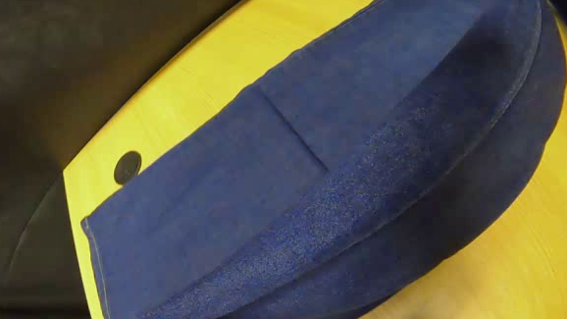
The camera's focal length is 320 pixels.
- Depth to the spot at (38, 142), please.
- 43.1cm
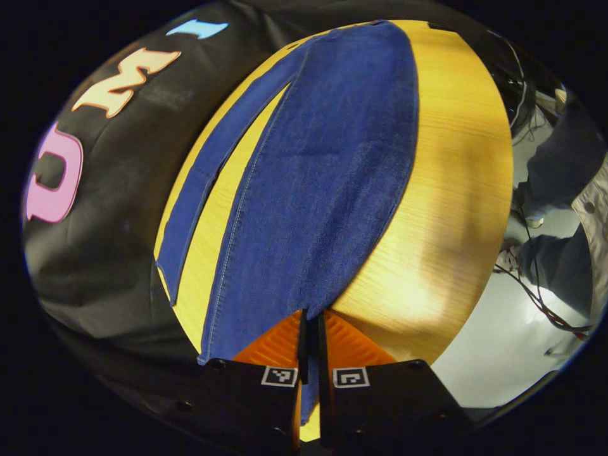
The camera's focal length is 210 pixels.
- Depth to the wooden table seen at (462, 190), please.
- 9.1cm
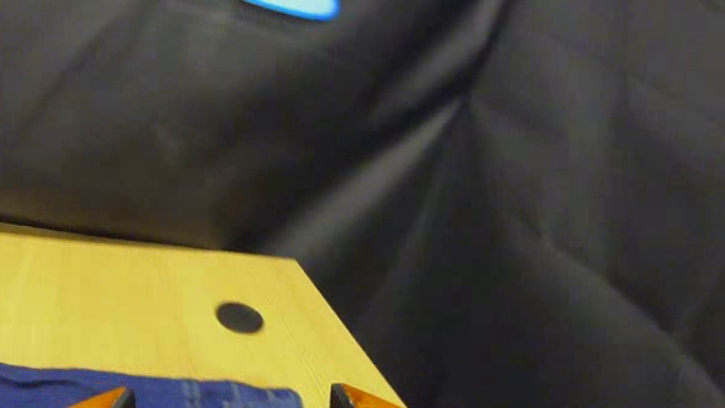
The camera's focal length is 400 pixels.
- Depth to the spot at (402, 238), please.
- 71.1cm
